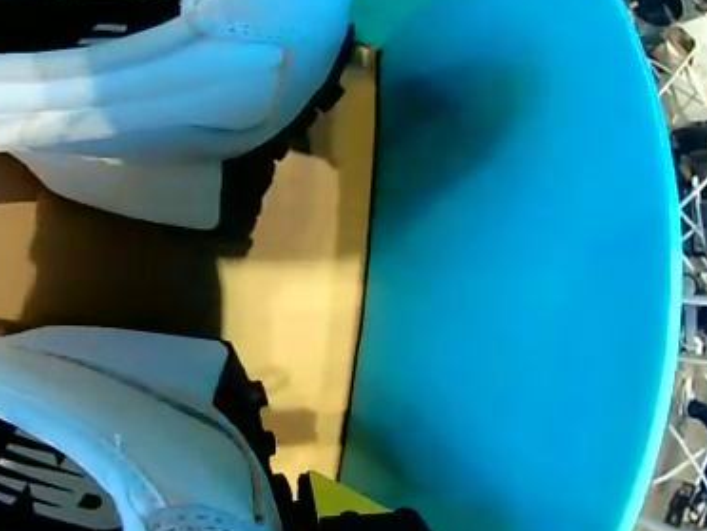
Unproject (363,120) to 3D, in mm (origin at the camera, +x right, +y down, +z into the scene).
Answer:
(7, -71, 190)

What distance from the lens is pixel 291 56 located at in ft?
0.25

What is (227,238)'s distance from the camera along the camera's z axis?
0.16 m

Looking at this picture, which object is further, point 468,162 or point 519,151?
point 468,162

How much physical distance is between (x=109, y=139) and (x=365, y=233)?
12.2cm

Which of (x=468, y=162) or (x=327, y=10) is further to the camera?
(x=468, y=162)

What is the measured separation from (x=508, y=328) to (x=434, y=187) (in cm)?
6.2

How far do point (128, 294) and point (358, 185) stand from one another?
11.2 centimetres

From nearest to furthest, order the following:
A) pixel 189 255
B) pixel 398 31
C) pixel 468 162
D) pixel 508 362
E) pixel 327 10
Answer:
pixel 327 10 < pixel 508 362 < pixel 468 162 < pixel 189 255 < pixel 398 31

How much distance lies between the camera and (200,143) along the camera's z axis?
0.10 metres

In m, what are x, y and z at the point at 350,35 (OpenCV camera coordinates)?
(0.002, -0.062, 0.097)

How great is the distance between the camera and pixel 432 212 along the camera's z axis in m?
0.14

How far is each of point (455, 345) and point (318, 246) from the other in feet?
0.26

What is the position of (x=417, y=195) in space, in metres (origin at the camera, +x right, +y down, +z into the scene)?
(0.025, -0.028, 0.155)

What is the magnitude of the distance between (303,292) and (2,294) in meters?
0.13

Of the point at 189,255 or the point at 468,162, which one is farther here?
the point at 189,255

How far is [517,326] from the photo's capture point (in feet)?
0.33

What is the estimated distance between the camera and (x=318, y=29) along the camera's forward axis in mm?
75

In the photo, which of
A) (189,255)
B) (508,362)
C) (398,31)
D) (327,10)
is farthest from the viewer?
(398,31)

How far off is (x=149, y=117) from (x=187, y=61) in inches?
0.80

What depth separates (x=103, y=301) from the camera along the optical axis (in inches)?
5.28

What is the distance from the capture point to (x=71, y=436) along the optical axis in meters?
0.06

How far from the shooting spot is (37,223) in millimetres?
124
